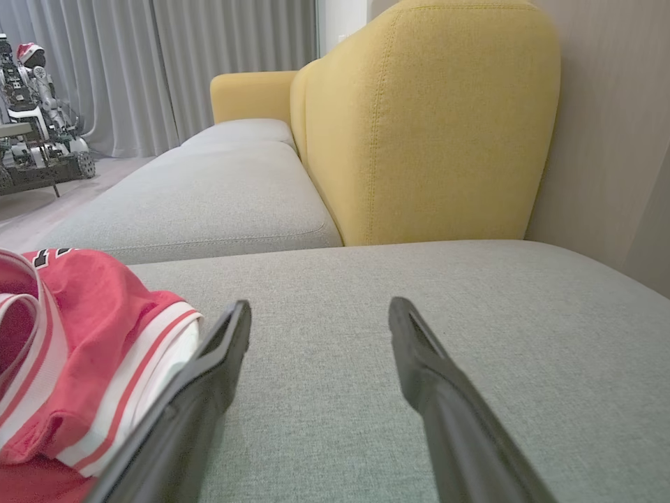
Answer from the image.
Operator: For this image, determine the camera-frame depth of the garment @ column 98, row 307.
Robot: About 6.6 inches
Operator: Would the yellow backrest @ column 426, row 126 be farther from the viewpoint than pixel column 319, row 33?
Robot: No
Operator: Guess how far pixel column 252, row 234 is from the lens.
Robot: About 22.2 inches
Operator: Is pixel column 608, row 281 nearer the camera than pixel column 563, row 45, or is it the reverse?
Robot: Pixel column 608, row 281
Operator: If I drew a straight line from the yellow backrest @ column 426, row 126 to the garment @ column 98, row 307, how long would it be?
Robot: About 16.7 inches
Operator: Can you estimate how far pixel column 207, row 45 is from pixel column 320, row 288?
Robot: About 133.6 inches
